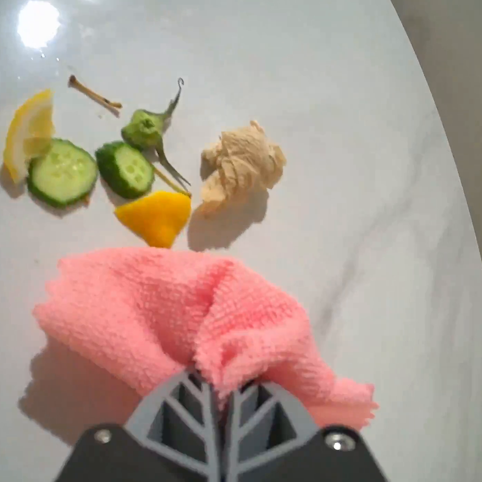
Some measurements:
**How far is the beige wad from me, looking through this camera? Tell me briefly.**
Maybe 17.3 cm.

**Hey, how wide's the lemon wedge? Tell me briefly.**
Maybe 1.7 cm.

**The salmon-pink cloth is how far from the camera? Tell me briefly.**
Around 11.6 cm.

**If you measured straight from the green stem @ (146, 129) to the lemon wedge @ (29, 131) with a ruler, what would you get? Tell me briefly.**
roughly 5.7 cm

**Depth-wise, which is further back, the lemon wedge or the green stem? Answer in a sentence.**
The farther one is the green stem.

